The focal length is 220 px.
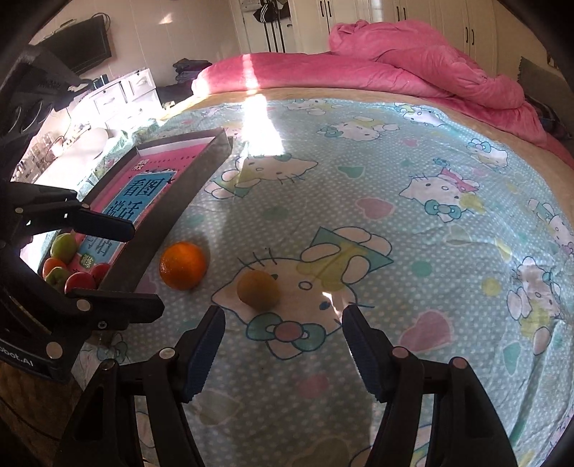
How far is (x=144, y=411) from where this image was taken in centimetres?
10.2

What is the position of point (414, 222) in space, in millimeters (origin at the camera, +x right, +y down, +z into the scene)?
(115, -26, 169)

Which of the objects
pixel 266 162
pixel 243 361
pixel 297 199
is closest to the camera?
pixel 243 361

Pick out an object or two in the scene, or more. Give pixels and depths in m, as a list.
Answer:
- tray (172, 200): 0.205 m
- bedsheet (412, 179): 0.206 m
- small yellow-brown fruit (257, 289): 0.142 m

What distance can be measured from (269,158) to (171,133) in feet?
1.051

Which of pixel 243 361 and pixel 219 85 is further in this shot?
pixel 219 85

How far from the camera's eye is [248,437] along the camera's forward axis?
9.1cm

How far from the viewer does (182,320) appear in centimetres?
14.9

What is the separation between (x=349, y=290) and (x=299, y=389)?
2.88 inches

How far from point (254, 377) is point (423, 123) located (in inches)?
18.38

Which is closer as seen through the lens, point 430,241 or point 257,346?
point 257,346

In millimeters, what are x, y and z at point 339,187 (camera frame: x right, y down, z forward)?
(56, -65, 211)

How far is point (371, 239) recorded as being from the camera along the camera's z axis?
0.167 m

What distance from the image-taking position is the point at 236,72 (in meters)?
0.596

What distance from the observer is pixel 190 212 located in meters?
0.218

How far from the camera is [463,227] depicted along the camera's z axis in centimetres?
15.5

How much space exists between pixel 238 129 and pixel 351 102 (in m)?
0.249

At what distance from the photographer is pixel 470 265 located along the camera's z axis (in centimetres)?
13.0
